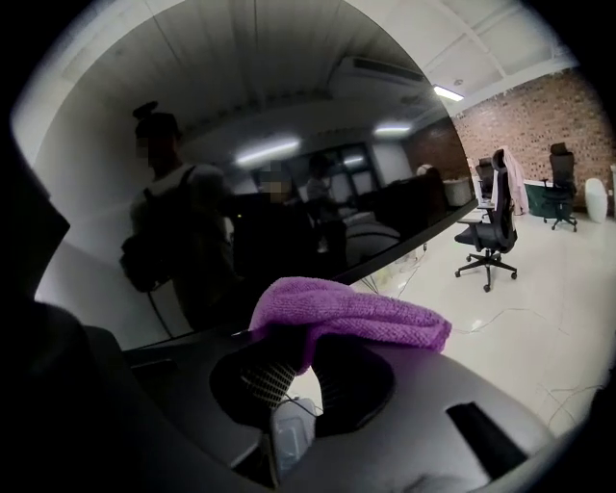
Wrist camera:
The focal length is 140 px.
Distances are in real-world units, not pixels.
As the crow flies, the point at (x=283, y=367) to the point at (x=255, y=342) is 2.8 cm.
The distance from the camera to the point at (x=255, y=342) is 7.3 cm.
